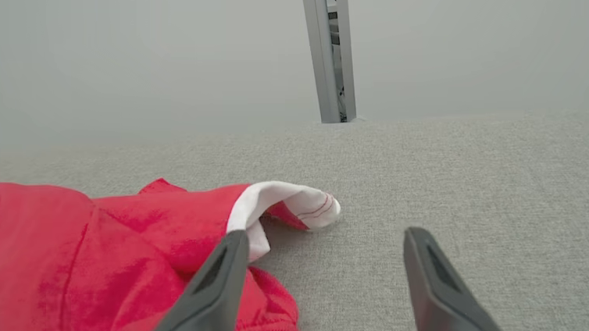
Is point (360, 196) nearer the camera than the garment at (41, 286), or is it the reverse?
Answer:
For point (360, 196) versus the garment at (41, 286), closer to the camera is the garment at (41, 286).
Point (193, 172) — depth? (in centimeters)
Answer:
From the viewpoint of this photo, point (193, 172) is 34.2 cm away.
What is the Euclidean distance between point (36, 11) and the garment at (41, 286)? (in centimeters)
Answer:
From point (36, 11) to the garment at (41, 286) it is 71.8 cm.
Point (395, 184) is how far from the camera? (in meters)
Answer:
Looking through the camera, point (395, 184) is about 0.279 m away.
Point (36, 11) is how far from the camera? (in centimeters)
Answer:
Point (36, 11) has a depth from the camera of 70.1 cm.
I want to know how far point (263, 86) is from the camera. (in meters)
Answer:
Relative to the camera, point (263, 86) sits at a depth of 0.705 m.
